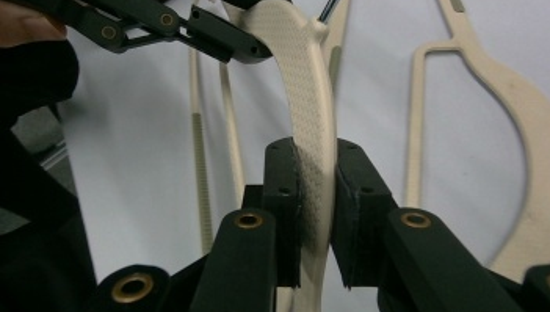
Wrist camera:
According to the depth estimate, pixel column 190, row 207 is 20.4 cm from the camera.
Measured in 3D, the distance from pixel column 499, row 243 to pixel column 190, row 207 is 15.8 cm.
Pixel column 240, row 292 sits 5.3 cm from the camera.
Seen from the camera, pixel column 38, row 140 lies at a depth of 130.1 cm.
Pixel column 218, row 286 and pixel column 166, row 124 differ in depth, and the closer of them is pixel column 218, row 286.
